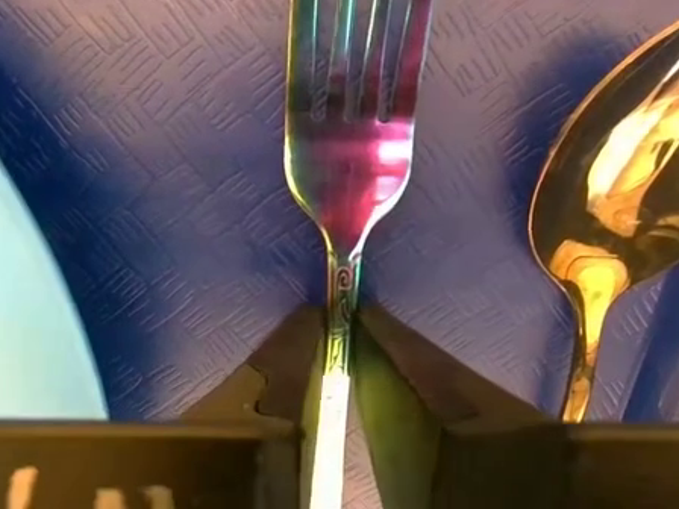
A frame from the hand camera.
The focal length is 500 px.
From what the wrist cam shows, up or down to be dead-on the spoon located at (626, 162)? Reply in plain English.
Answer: To point straight at the spoon located at (626, 162), the robot's hand shifts in its camera picture up.
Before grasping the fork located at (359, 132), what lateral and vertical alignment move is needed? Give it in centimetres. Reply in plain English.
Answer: To line the gripper up with the fork located at (359, 132), it should move 0.3cm to the right and 4.2cm up.
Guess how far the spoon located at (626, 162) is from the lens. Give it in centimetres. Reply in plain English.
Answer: Relative to the camera, the spoon located at (626, 162) sits at a depth of 9.4cm.
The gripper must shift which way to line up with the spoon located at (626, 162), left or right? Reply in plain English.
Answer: Relative to my fingers, the spoon located at (626, 162) is on my right.
